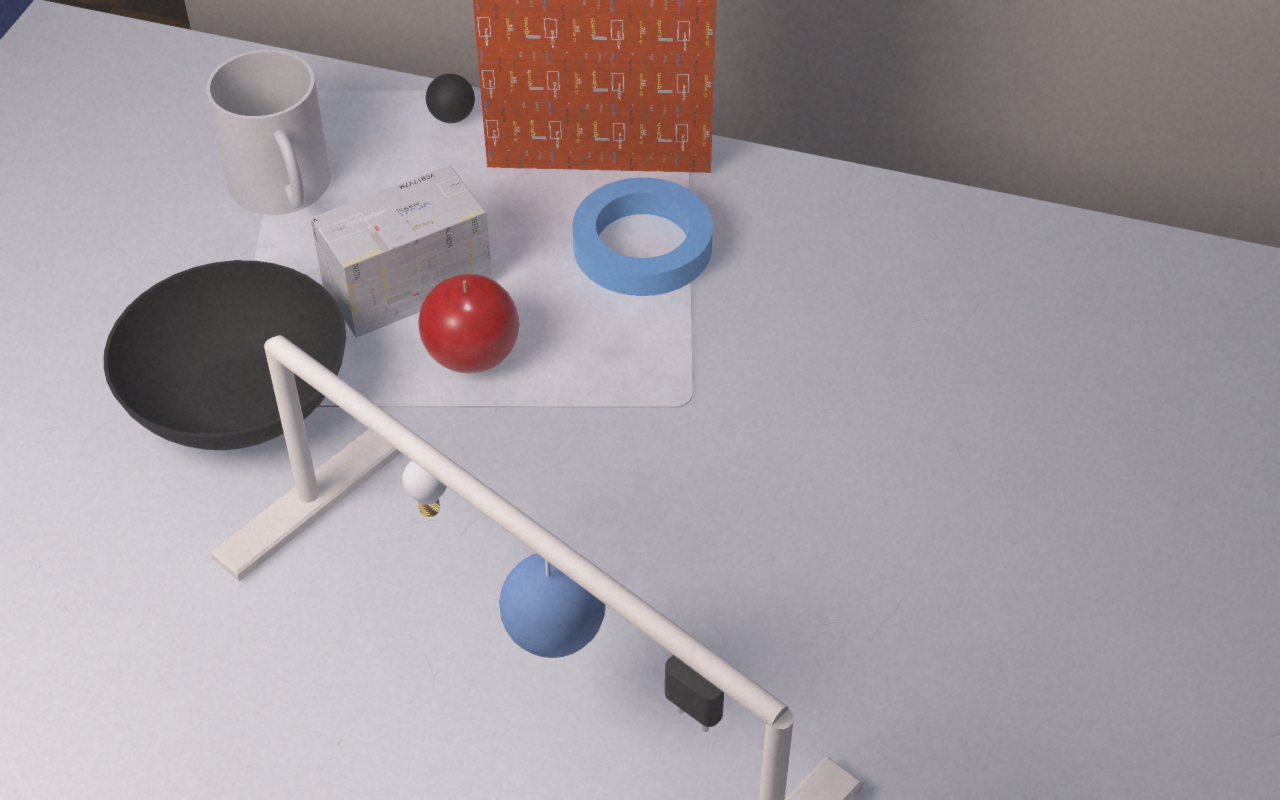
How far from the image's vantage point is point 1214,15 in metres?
1.705

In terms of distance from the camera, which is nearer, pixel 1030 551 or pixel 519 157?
pixel 1030 551

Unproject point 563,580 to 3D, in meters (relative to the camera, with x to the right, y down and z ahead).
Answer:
(-0.047, 0.110, 1.147)

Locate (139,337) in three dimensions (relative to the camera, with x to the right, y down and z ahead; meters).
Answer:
(-0.379, -0.047, 1.419)

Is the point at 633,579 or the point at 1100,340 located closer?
the point at 633,579

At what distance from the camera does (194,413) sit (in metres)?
1.412

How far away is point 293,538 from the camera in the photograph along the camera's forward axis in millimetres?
1339

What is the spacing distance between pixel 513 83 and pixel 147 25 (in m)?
0.416

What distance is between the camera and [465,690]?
4.128 ft

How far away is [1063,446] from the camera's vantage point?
1.396m

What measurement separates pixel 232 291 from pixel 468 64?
25.58 inches

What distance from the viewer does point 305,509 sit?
134.4 cm

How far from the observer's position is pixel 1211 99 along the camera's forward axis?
1.773 metres

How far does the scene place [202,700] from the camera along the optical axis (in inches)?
49.35

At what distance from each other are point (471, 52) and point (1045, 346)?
810mm

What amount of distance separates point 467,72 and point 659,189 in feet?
1.837

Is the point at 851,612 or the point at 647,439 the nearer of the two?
the point at 851,612
